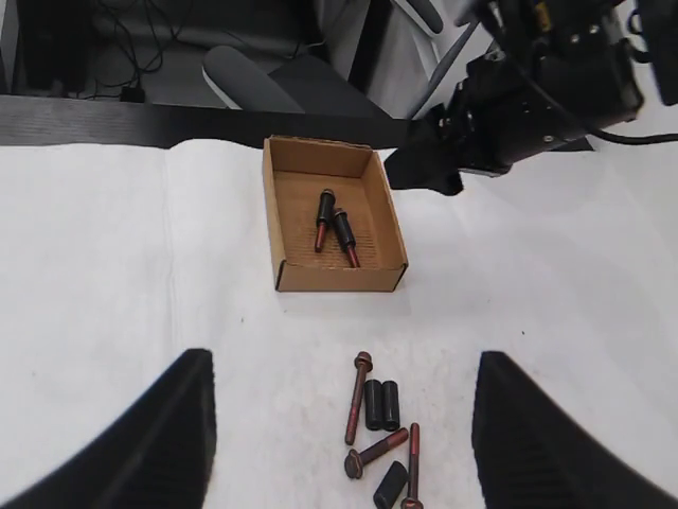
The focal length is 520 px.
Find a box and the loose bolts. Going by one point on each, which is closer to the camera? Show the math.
Box: pixel (292, 211), depth ~ 53.3 cm
Loose bolts: pixel (356, 398), depth ~ 42.5 cm
Depths: 42.5 < 53.3
Closer: loose bolts
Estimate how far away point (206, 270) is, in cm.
47.5
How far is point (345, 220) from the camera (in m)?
0.525
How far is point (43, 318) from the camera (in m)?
0.424
